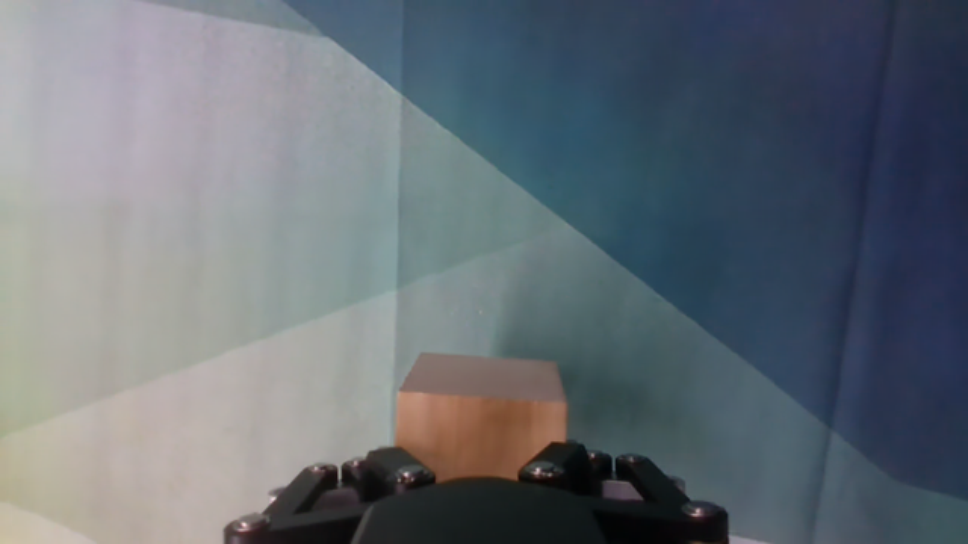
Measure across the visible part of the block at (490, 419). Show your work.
Physical span ≈ 4.3 cm
Edge pixels: (396, 415), (567, 423)
Span in the image = √((567 − 396)² + (423 − 415)²) = 171 px
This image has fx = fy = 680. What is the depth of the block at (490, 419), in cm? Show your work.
Depth = focal length × physical span / span in the image = 680 × 4.3 / 171 = 17.1 cm
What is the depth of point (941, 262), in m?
0.311
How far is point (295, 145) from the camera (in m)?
0.319
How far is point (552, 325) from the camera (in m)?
0.327
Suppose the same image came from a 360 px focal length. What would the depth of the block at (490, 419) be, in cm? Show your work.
Depth = focal length × physical span / span in the image = 360 × 4.3 / 171 = 9.1 cm
